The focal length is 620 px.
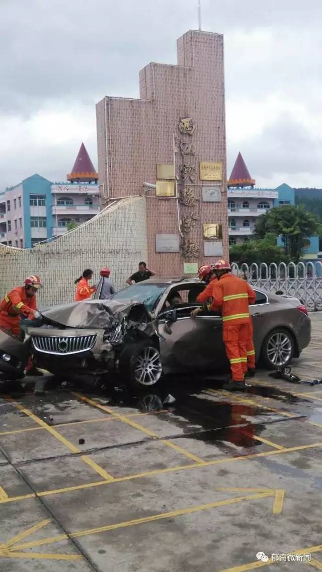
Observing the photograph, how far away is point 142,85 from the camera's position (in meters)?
17.7

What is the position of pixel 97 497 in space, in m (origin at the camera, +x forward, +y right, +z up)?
(4.58, -0.47, -1.56)

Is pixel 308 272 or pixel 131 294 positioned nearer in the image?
pixel 131 294

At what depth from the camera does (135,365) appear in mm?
8195

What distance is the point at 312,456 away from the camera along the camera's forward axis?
5441 mm

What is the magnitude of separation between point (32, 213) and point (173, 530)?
76.2 meters

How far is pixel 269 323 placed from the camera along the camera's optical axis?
379 inches

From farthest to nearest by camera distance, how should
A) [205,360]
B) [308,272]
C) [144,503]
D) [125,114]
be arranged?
1. [308,272]
2. [125,114]
3. [205,360]
4. [144,503]

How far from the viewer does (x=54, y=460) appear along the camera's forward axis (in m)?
5.50

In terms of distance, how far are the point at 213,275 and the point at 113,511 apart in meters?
5.60

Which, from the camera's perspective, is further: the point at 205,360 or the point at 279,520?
the point at 205,360

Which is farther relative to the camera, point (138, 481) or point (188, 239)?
point (188, 239)

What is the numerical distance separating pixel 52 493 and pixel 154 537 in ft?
3.68

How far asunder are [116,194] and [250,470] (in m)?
12.7

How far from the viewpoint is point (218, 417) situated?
6879 millimetres

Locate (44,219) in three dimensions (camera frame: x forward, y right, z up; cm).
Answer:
(7862, -1479, 846)

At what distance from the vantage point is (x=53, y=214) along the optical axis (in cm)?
7831

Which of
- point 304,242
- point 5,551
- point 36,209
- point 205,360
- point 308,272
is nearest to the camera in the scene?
point 5,551

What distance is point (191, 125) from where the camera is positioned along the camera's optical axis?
58.0 ft

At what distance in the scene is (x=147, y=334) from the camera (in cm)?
843

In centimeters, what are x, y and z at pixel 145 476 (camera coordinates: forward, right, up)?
(500, -13, -154)

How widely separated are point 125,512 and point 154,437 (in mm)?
1869

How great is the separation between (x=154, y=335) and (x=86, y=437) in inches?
99.9
